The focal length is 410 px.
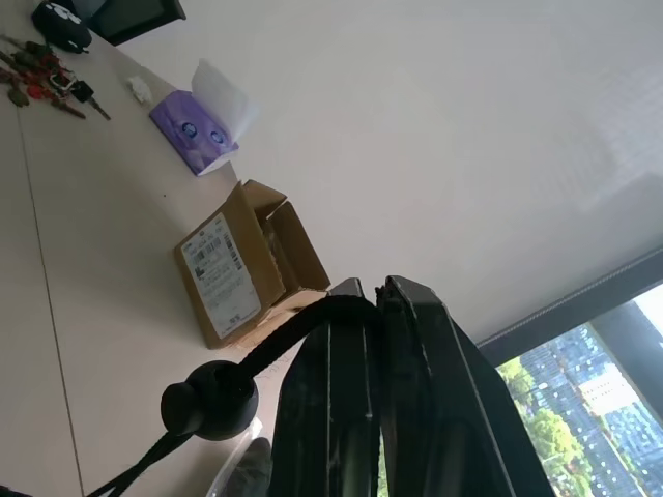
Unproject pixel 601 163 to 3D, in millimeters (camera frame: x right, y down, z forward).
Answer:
(571, -176, 841)

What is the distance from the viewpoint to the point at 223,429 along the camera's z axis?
0.317 ft

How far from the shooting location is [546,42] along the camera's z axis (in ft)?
2.604

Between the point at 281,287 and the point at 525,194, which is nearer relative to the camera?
the point at 281,287

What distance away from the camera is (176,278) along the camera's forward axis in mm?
441

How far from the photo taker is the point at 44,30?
496 mm

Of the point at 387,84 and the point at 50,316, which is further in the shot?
the point at 387,84

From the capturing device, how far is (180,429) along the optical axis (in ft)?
0.298

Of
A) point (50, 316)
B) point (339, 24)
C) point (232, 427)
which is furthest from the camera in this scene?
point (339, 24)

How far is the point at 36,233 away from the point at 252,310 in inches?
7.32

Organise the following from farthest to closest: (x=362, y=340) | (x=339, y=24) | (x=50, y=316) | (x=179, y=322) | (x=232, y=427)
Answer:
(x=339, y=24) > (x=179, y=322) > (x=50, y=316) > (x=232, y=427) > (x=362, y=340)

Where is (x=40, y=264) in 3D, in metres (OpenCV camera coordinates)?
(-0.221, 0.013, 0.313)

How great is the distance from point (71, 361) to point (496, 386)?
1.028ft

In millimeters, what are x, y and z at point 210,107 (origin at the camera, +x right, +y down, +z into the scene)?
(-162, -196, 568)

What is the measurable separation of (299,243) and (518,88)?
2.064ft

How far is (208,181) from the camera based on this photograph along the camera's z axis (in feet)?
2.070

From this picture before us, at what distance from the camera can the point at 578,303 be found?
915mm

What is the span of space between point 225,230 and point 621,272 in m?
0.899

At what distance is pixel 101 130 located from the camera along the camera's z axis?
481 millimetres

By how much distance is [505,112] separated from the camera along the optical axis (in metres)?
0.819

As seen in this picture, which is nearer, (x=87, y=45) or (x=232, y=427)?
(x=232, y=427)

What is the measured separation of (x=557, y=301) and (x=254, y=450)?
2.712 ft
